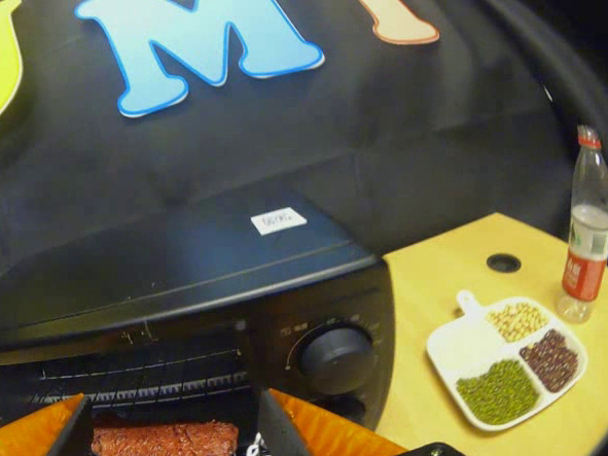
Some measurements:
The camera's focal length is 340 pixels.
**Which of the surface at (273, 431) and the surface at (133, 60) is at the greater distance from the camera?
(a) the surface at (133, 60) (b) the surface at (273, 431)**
a

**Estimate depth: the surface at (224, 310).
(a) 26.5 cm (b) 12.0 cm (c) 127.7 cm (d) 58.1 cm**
b

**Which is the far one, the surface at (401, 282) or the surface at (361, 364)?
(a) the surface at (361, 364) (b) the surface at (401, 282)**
b

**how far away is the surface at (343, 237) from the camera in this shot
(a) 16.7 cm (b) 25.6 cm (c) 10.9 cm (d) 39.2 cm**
a

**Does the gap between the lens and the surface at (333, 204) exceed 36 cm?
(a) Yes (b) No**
a

